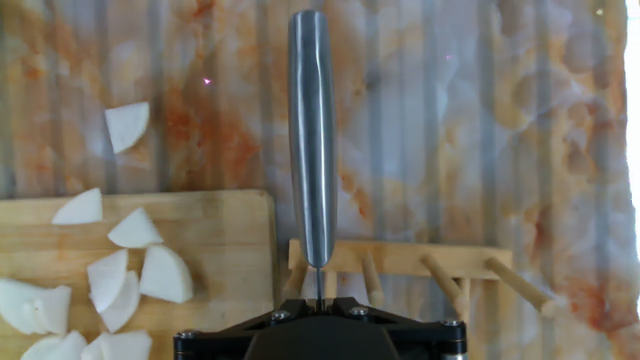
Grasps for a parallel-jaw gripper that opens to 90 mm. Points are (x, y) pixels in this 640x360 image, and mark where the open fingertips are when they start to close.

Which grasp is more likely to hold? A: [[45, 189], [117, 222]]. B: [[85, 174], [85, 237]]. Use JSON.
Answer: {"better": "B", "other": "slips"}

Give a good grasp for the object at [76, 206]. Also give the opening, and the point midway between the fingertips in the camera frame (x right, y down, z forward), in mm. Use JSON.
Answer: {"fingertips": [[75, 245], [86, 166]], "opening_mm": 57, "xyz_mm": [-173, 14, 322]}

